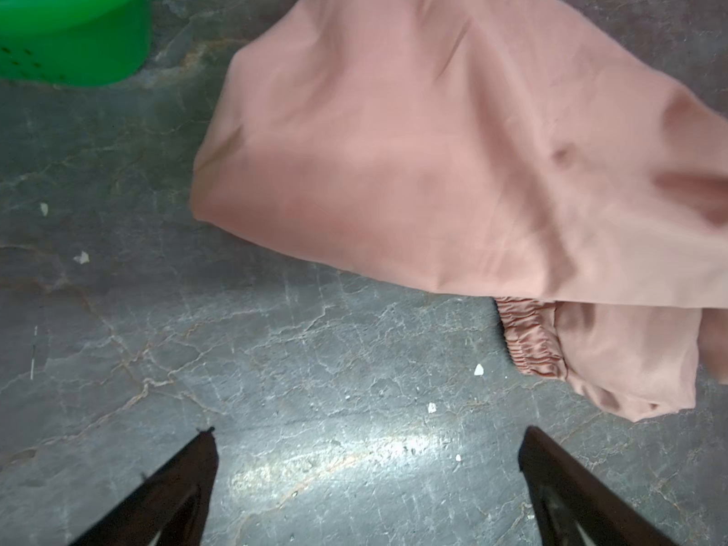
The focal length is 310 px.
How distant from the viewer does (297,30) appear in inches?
5.86

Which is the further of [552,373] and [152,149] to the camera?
[552,373]

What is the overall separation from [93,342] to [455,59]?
23.8cm

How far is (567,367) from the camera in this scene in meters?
0.225

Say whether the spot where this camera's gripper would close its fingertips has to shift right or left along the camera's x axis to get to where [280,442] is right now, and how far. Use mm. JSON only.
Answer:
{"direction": "left", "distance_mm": 53}

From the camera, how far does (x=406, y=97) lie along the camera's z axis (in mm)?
156

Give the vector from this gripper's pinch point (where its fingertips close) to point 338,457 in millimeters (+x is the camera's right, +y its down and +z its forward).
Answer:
(-18, 65, 112)

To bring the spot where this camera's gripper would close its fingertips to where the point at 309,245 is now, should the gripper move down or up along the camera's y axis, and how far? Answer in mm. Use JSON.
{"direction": "up", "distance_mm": 63}

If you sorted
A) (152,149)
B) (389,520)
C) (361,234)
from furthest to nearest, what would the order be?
1. (389,520)
2. (152,149)
3. (361,234)

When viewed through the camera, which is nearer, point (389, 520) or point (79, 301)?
point (79, 301)

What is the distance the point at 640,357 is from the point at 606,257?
0.278 ft

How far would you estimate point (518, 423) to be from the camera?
25.3 cm

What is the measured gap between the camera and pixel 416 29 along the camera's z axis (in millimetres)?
156

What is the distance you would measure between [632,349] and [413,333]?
5.62 inches

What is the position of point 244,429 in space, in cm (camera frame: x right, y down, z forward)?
(-7.2, 8.9, 18.9)

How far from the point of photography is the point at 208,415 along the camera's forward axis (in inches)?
7.22

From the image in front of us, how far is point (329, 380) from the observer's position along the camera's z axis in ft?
0.677

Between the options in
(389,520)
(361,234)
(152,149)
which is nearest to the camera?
(361,234)

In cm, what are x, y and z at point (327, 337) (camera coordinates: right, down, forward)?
(-2.4, 4.1, 20.7)

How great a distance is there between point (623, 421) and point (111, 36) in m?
0.456

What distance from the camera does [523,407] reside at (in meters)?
0.255

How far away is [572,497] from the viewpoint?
71mm

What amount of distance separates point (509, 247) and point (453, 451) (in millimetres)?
156

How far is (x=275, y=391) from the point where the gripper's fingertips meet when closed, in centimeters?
11.8

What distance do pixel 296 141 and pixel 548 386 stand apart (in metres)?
0.273

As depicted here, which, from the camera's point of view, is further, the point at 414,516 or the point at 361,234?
the point at 414,516

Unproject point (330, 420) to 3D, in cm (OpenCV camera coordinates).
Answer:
(-2.2, 9.2, 20.5)
